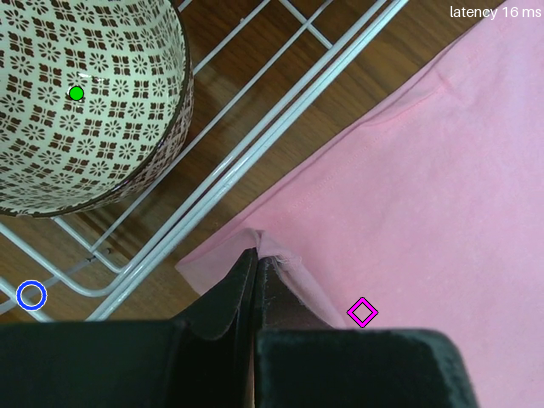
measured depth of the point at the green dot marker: 183 mm
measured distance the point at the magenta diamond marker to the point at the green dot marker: 225 mm
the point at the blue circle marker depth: 200 mm
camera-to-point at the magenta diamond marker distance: 231 mm
